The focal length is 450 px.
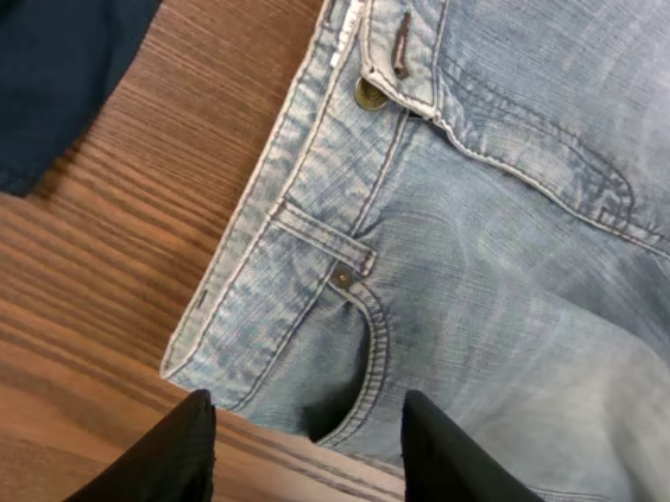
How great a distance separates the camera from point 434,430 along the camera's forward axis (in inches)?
2.97

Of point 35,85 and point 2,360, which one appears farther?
point 2,360

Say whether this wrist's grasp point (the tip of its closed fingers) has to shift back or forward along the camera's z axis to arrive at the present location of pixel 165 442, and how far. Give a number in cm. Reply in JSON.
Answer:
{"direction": "back", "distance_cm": 2.6}

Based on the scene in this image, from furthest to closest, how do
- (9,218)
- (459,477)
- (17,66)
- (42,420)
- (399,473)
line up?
1. (399,473)
2. (42,420)
3. (9,218)
4. (17,66)
5. (459,477)

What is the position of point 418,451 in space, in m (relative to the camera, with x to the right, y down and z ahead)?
(0.015, 0.036, 0.082)

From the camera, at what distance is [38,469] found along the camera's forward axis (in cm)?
22.2

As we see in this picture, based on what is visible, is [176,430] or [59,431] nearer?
[176,430]

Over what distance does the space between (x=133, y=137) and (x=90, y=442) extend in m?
0.157

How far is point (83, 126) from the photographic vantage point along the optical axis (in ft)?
0.601

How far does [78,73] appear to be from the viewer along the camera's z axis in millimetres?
173

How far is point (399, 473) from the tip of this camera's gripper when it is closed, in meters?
0.228

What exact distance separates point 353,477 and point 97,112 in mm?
247

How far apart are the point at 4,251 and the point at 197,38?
12.6cm

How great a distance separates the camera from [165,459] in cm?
6.5

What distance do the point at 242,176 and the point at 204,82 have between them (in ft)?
0.144

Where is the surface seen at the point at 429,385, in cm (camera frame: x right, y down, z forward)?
(4.5, 6.4, 21.8)

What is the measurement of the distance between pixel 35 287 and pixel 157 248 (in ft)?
0.186

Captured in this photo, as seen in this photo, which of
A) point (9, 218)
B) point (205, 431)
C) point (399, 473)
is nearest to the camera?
point (205, 431)

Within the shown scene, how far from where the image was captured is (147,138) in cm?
19.6

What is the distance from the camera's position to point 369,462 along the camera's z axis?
0.281 m

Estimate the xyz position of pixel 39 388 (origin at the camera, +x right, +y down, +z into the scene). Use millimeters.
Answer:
(-144, 67, 211)

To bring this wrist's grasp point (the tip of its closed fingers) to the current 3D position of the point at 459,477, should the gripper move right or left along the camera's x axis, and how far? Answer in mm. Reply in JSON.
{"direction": "right", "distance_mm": 23}

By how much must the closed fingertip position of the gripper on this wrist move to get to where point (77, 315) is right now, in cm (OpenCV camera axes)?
(-11.6, -0.3, 11.2)

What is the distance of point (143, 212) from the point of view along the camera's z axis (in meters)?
0.204

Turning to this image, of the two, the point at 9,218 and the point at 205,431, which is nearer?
the point at 205,431

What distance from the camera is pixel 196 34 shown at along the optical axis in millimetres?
190
